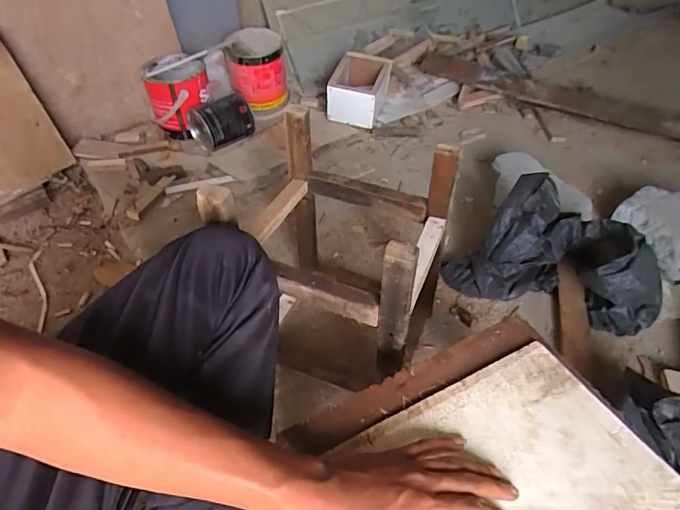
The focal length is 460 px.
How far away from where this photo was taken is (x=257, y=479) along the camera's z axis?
0.350 m

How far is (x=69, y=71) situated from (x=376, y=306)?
0.972 meters

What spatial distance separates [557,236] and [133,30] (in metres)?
1.058

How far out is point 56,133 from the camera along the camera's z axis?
41.86 inches

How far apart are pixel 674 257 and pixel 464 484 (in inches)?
27.85

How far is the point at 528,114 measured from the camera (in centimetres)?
124.8

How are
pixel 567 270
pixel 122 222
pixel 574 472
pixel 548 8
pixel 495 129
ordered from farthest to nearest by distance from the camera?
pixel 548 8
pixel 495 129
pixel 122 222
pixel 567 270
pixel 574 472

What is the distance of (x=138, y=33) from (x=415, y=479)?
117.0 cm

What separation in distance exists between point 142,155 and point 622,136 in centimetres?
121.4

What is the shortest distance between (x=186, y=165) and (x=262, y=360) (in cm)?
75.0

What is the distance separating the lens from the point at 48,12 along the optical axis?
0.984 meters

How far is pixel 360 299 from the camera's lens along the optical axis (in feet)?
1.731

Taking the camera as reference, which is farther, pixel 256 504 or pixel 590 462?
pixel 590 462

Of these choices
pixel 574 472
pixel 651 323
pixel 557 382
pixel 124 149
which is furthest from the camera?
pixel 124 149

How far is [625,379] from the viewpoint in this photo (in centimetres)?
66.8

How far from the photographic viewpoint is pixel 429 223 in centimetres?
64.7

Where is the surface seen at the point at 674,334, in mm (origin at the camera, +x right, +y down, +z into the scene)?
(564, 134, 786)

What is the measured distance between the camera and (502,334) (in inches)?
21.18

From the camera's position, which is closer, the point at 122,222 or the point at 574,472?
the point at 574,472

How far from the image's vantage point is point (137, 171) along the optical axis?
1.060 metres

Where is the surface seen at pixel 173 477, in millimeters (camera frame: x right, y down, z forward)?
(-119, 159, 332)

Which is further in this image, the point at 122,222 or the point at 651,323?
the point at 122,222

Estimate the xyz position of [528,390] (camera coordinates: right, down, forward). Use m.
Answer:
(0.196, 0.140, 0.482)
